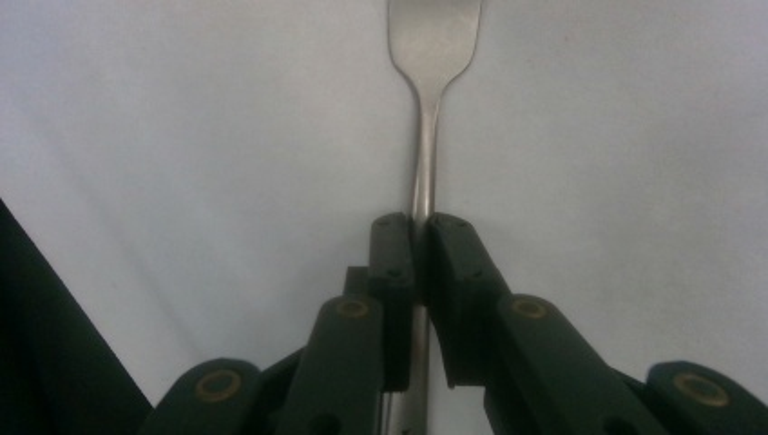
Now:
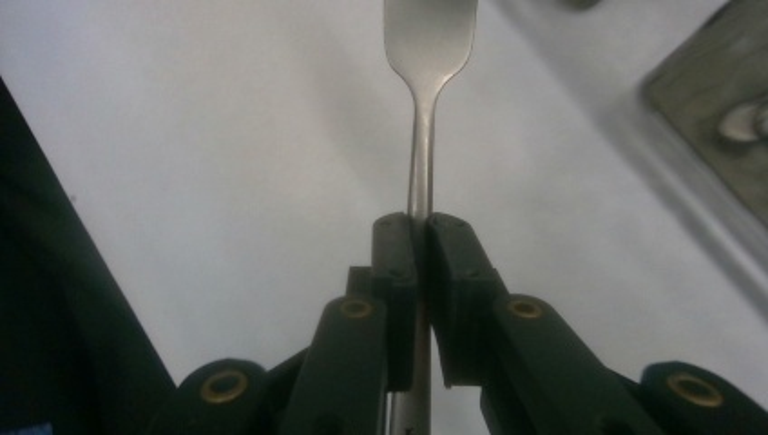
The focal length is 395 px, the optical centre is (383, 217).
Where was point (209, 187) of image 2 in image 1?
[177, 82]
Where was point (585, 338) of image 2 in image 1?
[744, 362]
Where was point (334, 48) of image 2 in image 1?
out of view
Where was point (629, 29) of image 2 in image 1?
out of view
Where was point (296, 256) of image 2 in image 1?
[328, 212]
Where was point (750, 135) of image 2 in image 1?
out of view
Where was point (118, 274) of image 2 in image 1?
[26, 219]
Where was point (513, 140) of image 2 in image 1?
[704, 51]
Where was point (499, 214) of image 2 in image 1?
[656, 174]
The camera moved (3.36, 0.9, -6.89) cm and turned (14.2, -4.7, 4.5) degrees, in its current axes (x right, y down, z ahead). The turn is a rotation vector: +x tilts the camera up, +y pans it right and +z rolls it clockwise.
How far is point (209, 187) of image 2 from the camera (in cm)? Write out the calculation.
Match in image 1: (177, 82)
Lens distortion: small
Corrected for the turn = (177, 82) rotated by (-14.2, 4.7, -4.5) degrees = (219, 201)
Shift in y = 201 − 187 = 14 px
Pixels from centre = 201 − 217 = -16 px
Depth = (focal length × move down − pixels from centre × move ahead) ÷ shift = (395 × 0.9 − (-16) × (-6.89)) ÷ 14 = (355.5 − 110.24) ÷ 14 = 245.26 ÷ 14 = 17.5 cm
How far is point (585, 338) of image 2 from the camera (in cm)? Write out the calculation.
Match in image 1: (744, 362)
Lens distortion: small
Corrected for the turn = (744, 362) rotated by (-14.2, 4.7, -4.5) degrees = (882, 469)
Shift in x = 882 − 585 = 297 px
Pixels from centre = 882 − 383 = 499 px
Depth = (focal length × move right − pixels from centre × move ahead) ÷ shift = (395 × 3.36 − 499 × (-6.89)) ÷ 297 = (1327.2 − (-3438.11)) ÷ 297 = 4765.31 ÷ 297 = 16.0 cm
